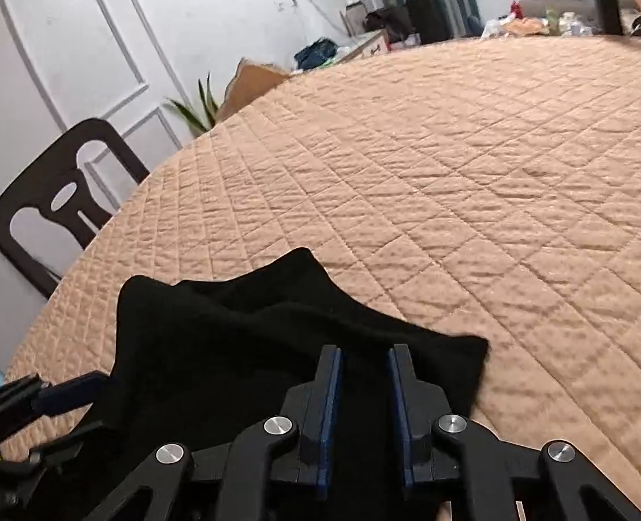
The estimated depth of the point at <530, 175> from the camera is 17.5 cm.
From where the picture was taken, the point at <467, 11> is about 282.1 cm away.
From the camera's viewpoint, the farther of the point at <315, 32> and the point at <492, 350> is the point at <315, 32>.
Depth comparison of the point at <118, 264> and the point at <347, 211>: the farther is the point at <118, 264>.
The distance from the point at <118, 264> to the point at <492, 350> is 35.2 cm.
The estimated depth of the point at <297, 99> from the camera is 48.4 cm.
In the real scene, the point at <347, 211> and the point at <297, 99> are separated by 33.8 cm, point to point.
